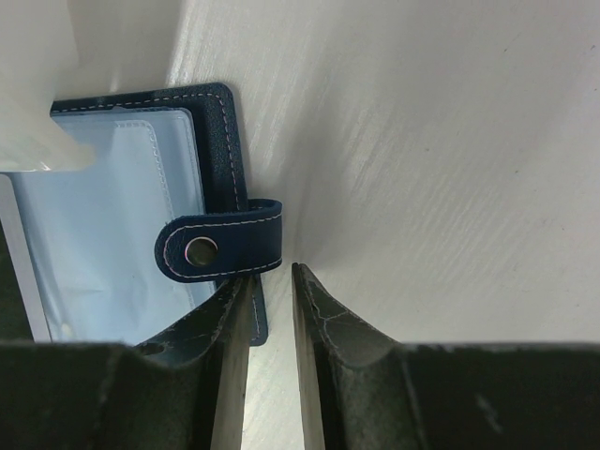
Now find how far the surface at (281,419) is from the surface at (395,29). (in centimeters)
About 16.9 centimeters.
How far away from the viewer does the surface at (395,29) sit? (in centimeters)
Estimated at 12.4 centimeters.
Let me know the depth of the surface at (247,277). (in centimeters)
It's roughly 13.0 centimeters from the lens.
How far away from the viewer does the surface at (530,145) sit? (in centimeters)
Approximately 14.2 centimeters.
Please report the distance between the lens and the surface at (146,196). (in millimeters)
It's roughly 136 millimeters from the lens.
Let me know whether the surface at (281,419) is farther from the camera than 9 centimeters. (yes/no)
yes
